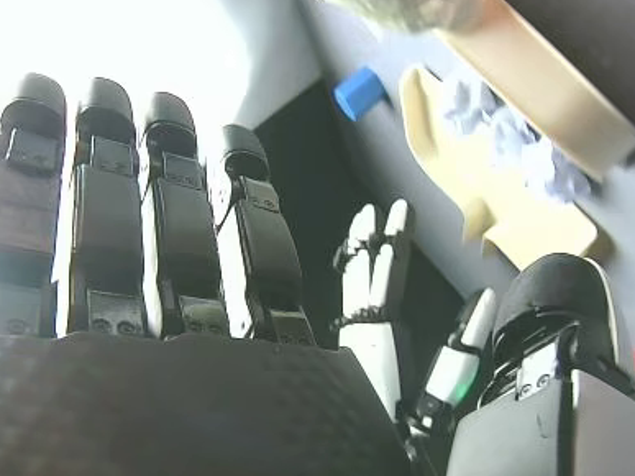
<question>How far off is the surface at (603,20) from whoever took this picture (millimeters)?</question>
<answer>~240 millimeters</answer>
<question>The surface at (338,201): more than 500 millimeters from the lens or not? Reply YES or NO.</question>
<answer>YES</answer>
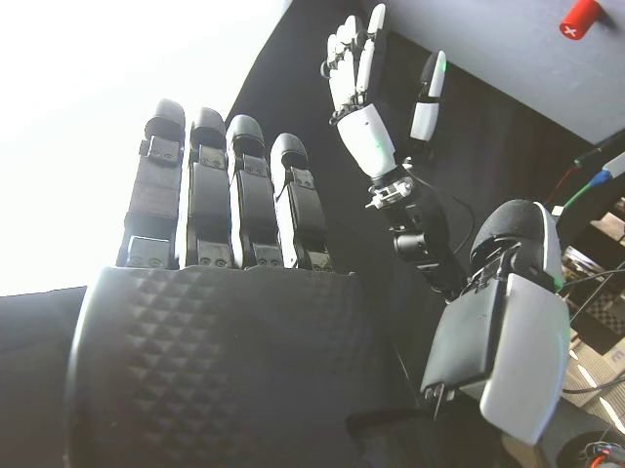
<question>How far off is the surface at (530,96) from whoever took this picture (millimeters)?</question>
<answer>~636 millimeters</answer>
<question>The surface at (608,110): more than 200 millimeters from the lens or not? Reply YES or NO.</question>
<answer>YES</answer>
